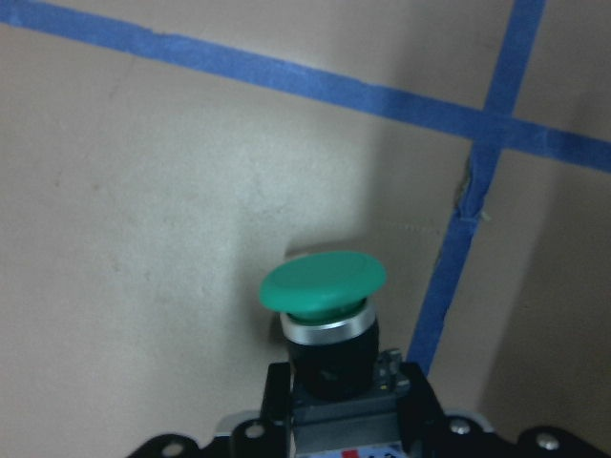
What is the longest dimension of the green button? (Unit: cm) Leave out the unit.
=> 4.1
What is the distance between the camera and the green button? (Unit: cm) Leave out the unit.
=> 13.5
